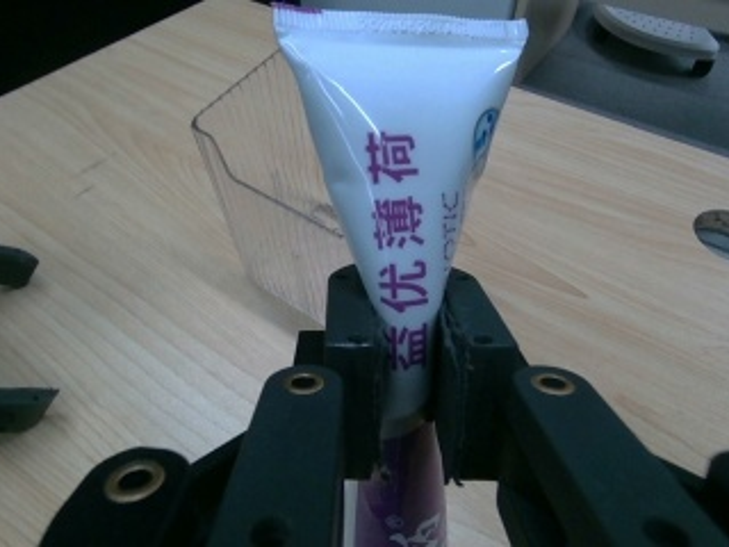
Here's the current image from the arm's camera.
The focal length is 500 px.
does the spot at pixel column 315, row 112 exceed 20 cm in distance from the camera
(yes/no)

no

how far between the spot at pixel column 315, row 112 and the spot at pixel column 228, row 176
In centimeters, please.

15.7 cm

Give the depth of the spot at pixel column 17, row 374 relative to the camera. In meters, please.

0.257 m

